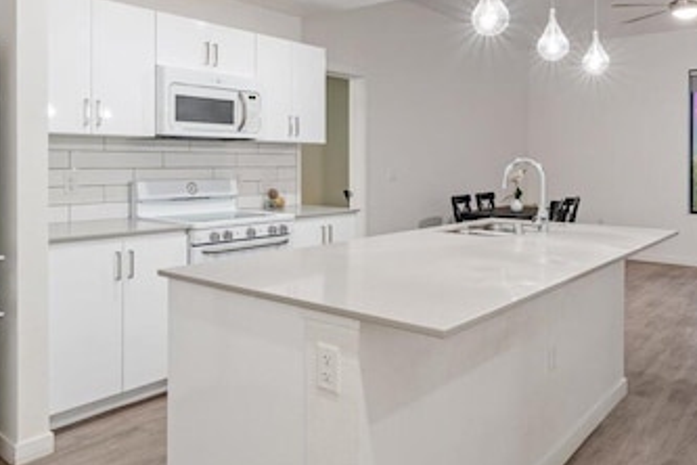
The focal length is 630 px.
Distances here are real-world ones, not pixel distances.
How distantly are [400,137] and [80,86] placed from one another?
144 inches

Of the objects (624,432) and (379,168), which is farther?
(379,168)

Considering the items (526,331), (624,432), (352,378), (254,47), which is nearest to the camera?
(352,378)

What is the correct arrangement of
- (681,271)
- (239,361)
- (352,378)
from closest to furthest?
1. (352,378)
2. (239,361)
3. (681,271)

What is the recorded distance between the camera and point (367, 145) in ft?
19.3

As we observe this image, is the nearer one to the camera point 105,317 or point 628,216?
point 105,317

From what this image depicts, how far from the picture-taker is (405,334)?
1803mm

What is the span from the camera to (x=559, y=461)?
2.74m

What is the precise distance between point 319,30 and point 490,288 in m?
3.91

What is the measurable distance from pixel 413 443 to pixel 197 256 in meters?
2.03

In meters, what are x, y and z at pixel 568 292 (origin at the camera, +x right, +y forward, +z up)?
(0.96, 2.79, -0.25)

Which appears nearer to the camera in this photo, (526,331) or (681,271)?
(526,331)

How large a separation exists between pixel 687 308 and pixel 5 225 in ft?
17.2

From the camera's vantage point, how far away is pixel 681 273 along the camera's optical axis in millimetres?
7090

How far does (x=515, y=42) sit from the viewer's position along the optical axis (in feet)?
26.7

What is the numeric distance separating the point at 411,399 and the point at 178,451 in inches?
33.6

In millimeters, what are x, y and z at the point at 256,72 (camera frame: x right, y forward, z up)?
(-637, 4292, 1117)

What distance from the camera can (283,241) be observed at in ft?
13.4

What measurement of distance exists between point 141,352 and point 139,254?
20.3 inches

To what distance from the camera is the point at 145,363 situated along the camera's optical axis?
11.2 ft

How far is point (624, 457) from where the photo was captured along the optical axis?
286cm

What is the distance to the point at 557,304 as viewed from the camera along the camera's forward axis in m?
2.68

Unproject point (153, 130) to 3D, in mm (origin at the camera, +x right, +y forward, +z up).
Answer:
(-1157, 3738, 614)
